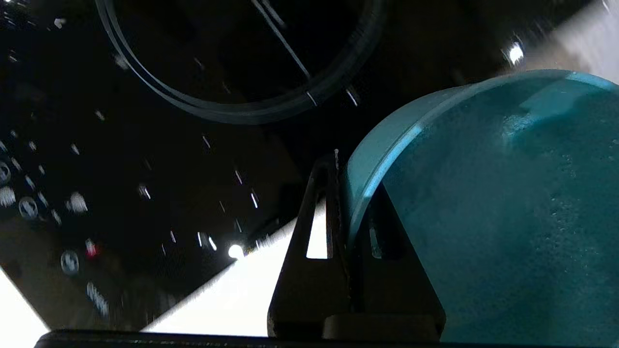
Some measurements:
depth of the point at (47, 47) roughly 0.226 m
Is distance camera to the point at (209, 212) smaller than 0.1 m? no
